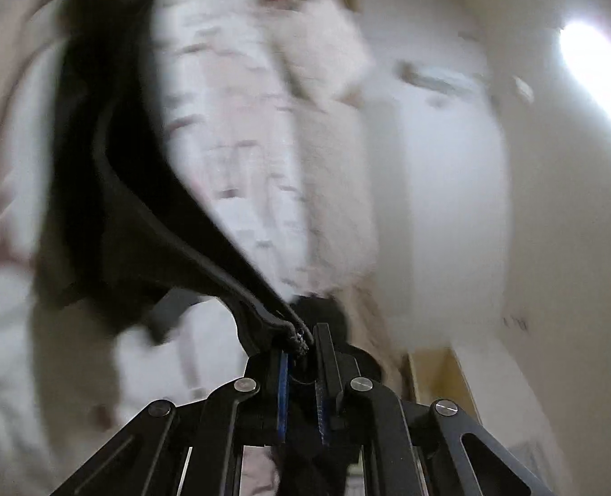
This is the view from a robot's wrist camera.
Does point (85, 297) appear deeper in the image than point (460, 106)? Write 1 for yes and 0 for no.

0

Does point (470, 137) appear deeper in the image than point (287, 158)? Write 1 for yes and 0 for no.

1

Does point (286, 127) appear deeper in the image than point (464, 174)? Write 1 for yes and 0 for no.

0

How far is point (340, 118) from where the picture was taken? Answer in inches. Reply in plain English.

The camera sees point (340, 118) at a depth of 36.7 inches.

